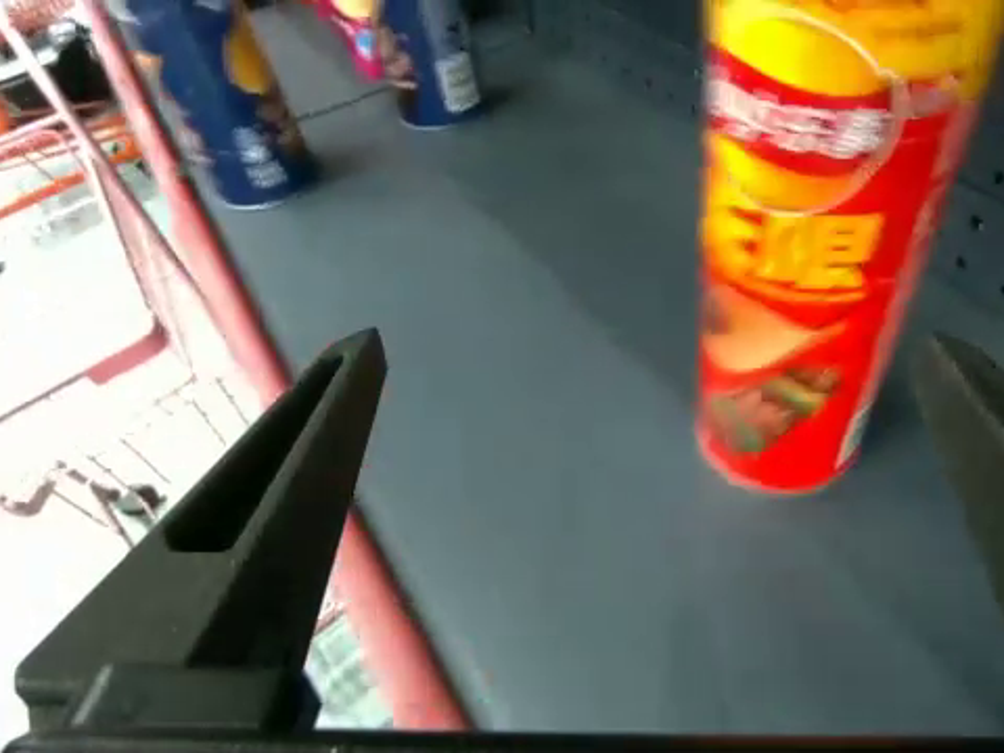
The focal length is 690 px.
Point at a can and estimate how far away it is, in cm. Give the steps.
Location: (239, 132)
Edges: (175, 113), (270, 69)
Apparent span = √((270 − 175)² + (113 − 69)²) = 105 px
Physical span ≈ 5.8 cm
Depth = focal length × physical span ÷ apparent span = 690 × 5.8 ÷ 105 = 38.1 cm
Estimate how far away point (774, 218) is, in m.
0.175
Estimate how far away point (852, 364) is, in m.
0.214
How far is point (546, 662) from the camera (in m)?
0.238
